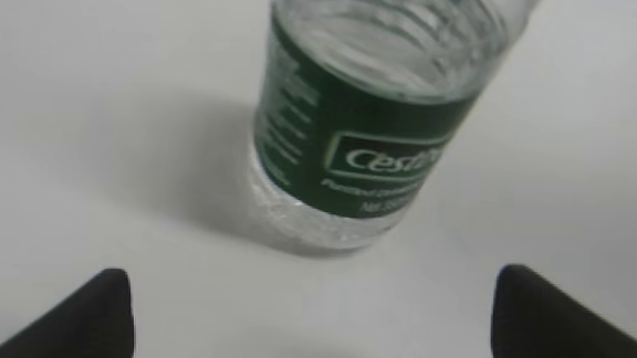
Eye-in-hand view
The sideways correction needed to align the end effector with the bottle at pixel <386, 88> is 1.5 cm right.
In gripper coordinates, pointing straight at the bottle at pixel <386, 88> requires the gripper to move up.
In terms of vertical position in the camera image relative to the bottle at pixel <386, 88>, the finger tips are further down.
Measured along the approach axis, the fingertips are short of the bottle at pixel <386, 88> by 1.3 cm.
